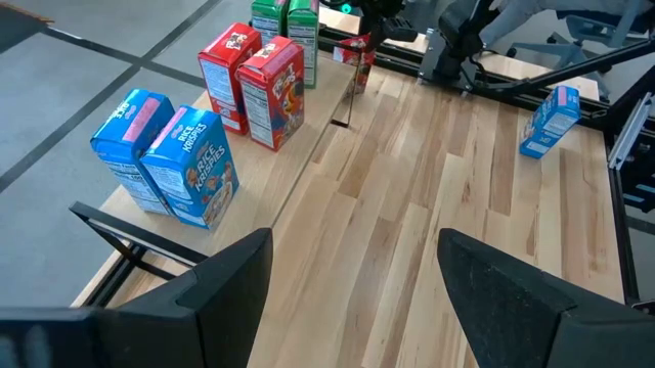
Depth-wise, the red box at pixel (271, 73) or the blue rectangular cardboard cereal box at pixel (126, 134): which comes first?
blue rectangular cardboard cereal box
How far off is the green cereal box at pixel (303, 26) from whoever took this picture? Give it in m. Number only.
0.428
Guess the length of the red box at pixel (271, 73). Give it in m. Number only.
0.129
